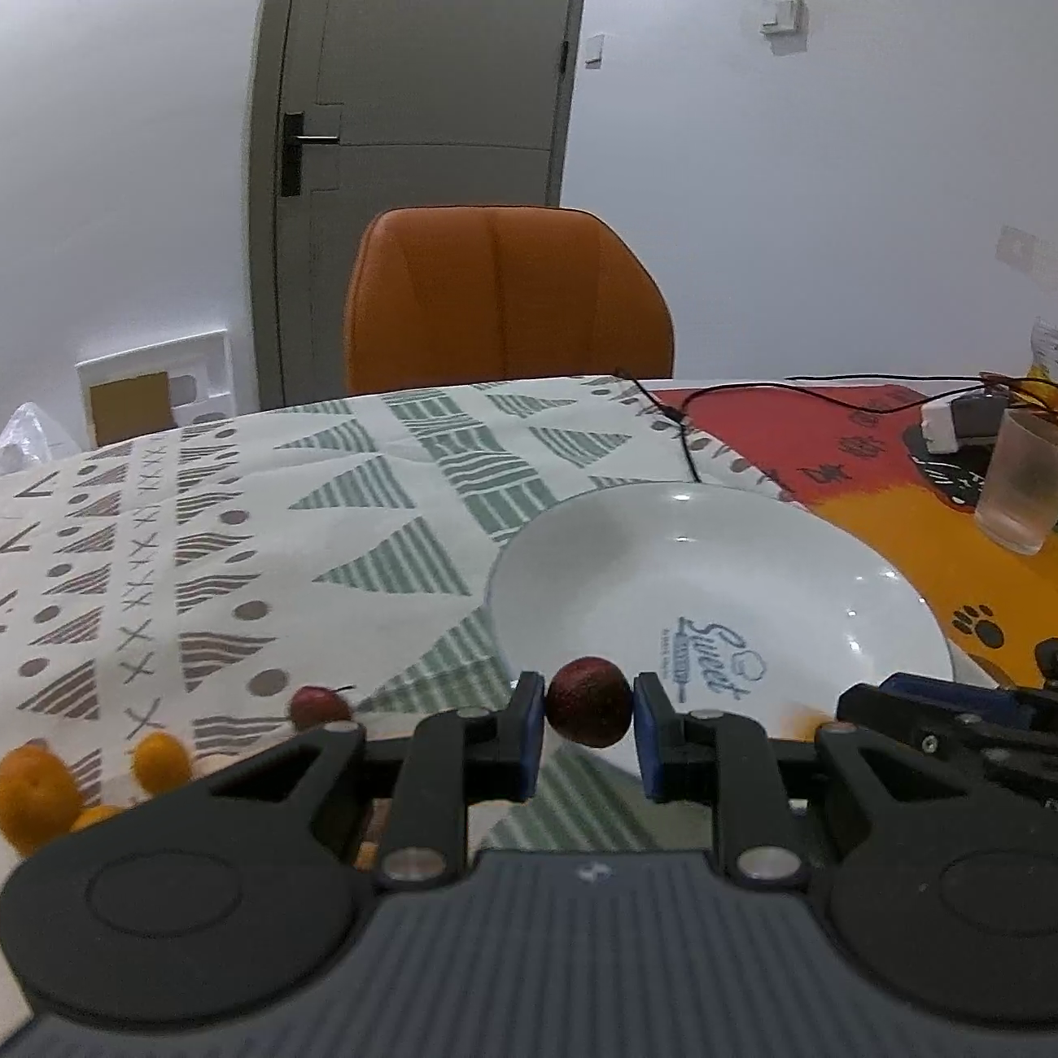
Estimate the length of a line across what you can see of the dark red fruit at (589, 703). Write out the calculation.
Real size ~ 2.1 cm
Edge pixels: (577, 741), (604, 659)
Size in the image = sqrt((604 - 577)**2 + (741 - 659)**2) = 86 px
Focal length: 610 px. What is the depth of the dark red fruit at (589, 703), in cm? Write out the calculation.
Depth = focal length * real size / size in the image = 610 * 2.1 / 86 = 14.9 cm
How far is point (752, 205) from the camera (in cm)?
98.5
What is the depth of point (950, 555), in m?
0.389
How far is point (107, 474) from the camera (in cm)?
34.4
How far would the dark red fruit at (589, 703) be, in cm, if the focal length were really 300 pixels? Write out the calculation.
Depth = focal length * real size / size in the image = 300 * 2.1 / 86 = 7.3 cm
